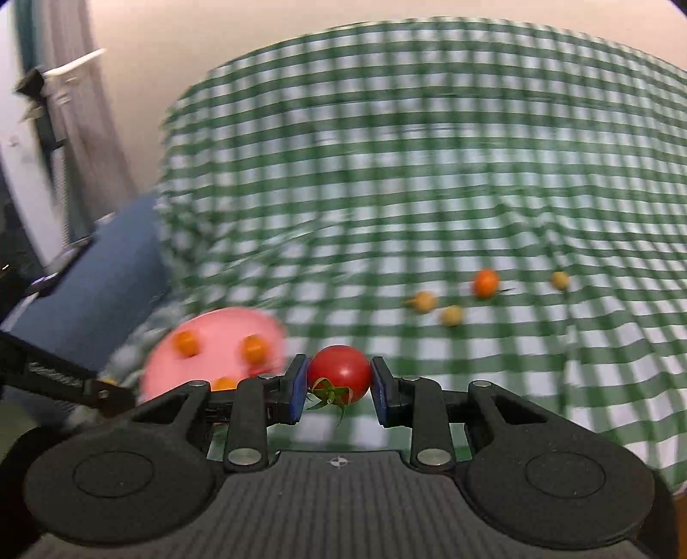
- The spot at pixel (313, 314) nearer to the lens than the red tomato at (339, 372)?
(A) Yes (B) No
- B
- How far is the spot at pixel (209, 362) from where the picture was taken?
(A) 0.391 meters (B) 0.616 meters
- A
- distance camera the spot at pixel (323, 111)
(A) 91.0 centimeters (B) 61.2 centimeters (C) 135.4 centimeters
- B
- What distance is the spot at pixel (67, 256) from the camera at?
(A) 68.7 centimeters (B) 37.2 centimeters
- B
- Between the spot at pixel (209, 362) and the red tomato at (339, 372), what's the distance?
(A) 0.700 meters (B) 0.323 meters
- B
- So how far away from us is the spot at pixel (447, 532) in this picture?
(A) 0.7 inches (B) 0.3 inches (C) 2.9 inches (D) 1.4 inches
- D
